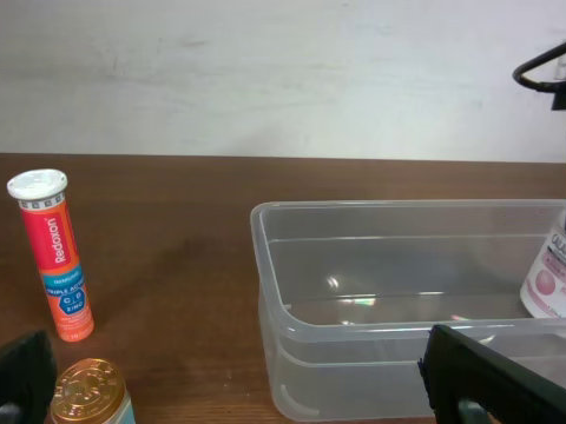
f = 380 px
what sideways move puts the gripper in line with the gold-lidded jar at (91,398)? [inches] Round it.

3 inches to the left

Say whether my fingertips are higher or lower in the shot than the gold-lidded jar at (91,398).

Higher

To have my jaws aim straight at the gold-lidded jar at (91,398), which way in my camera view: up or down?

Down

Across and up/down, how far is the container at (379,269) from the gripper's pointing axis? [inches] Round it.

5 inches to the right / 5 inches down

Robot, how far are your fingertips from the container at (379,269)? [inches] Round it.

11 inches

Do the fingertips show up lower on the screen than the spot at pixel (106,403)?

No

